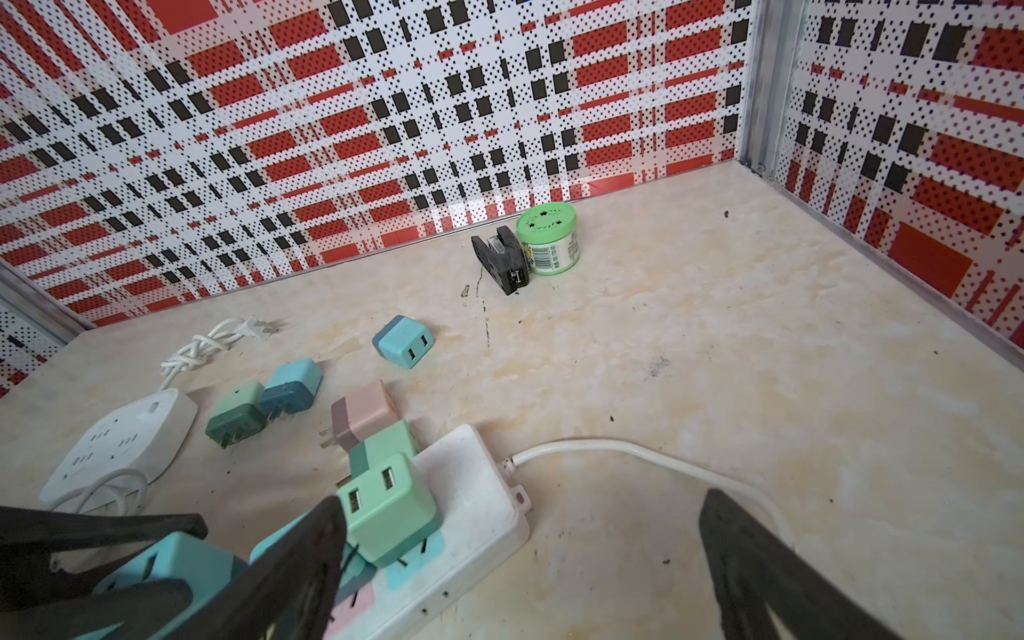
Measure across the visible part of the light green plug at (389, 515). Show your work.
True size ≈ 5.0 cm
Endpoints: (362, 474), (412, 549)
Size in the image = √((412 - 362)² + (549 - 474)²) = 90 px
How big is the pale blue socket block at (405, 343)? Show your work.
True size ≈ 4.8 cm
Endpoints: (387, 325), (420, 358)
Size in the image = √((420 - 387)² + (358 - 325)²) = 47 px
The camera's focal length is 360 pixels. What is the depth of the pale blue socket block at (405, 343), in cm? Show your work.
Distance = focal length · true size / size in the image = 360 · 4.8 / 47 = 36.8 cm
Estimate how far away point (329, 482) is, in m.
0.285
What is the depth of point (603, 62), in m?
0.472
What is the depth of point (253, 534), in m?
0.268
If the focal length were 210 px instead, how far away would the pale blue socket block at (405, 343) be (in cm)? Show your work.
Distance = focal length · true size / size in the image = 210 · 4.8 / 47 = 21.4 cm
